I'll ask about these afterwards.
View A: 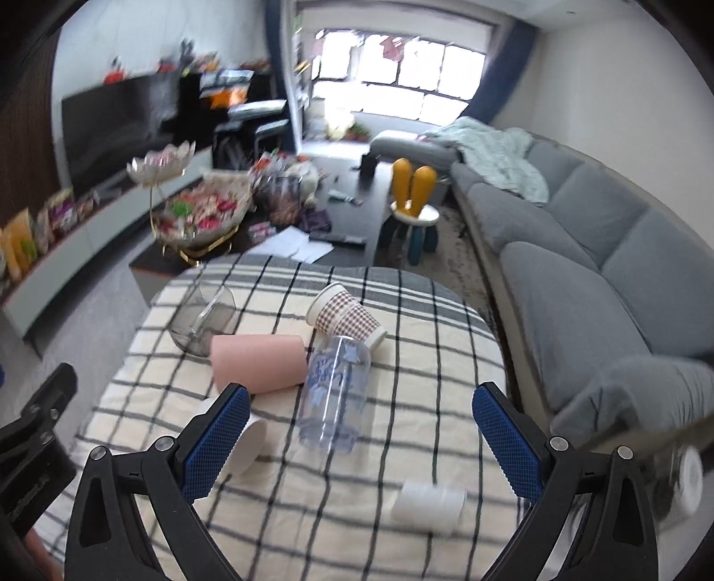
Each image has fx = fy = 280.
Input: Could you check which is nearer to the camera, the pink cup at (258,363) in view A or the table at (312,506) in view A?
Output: the table
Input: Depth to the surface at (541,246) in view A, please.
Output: roughly 100.4cm
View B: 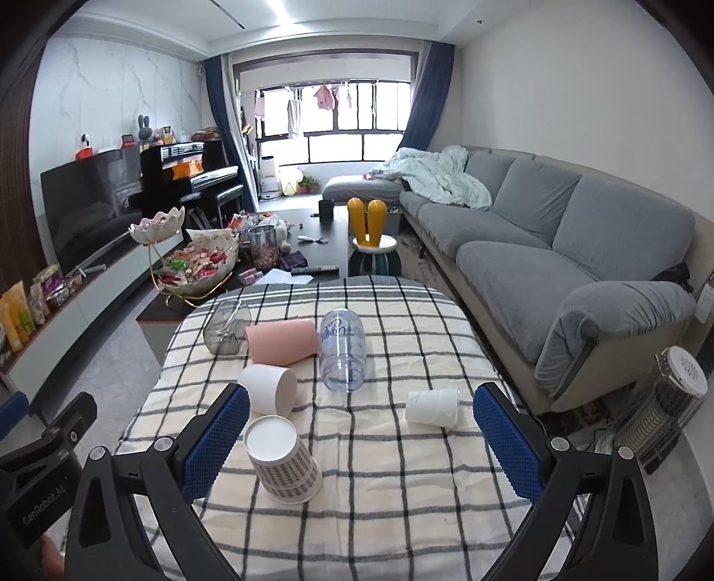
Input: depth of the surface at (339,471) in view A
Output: roughly 25.8cm
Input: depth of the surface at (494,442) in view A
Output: roughly 8.4cm
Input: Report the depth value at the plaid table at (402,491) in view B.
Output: roughly 25.3cm
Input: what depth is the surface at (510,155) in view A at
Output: roughly 170.5cm
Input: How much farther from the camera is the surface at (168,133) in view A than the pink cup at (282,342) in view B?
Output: 116.5cm
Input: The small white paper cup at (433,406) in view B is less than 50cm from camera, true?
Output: yes
